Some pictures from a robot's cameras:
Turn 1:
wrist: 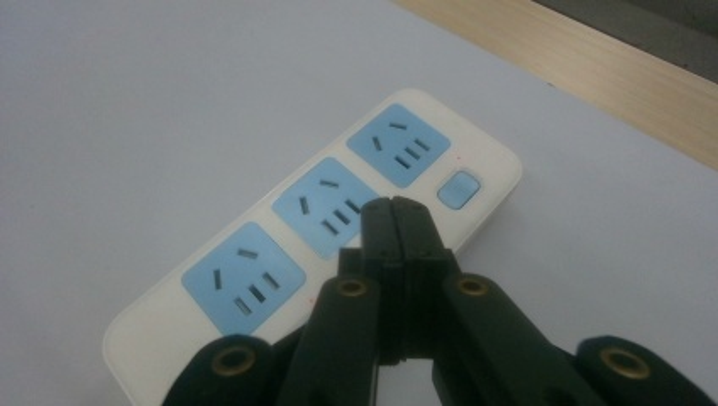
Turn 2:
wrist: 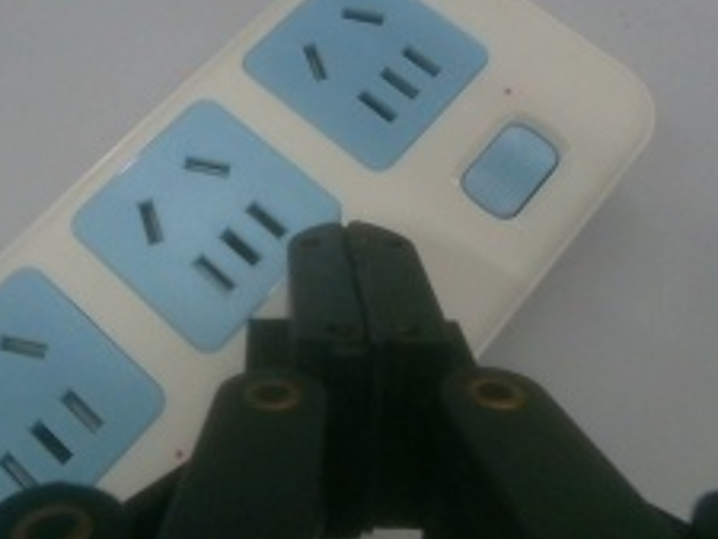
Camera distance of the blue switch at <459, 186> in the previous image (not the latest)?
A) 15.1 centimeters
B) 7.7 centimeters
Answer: A
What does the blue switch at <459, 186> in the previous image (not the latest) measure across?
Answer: 1.1 centimeters
